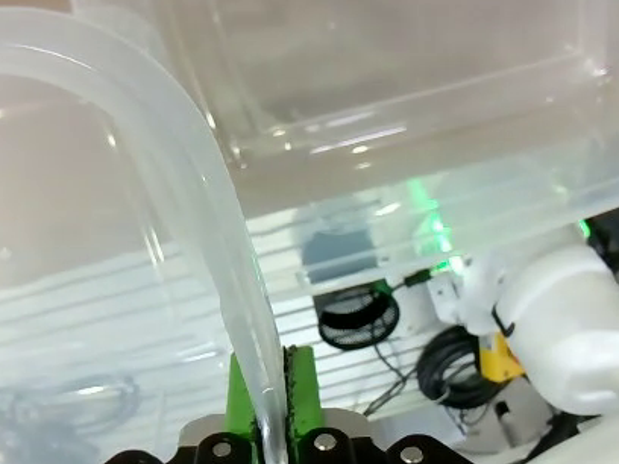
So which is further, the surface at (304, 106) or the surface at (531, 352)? the surface at (531, 352)
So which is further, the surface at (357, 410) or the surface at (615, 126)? the surface at (357, 410)
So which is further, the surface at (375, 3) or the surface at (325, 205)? the surface at (325, 205)
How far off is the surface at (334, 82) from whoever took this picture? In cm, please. around 32.7 centimeters
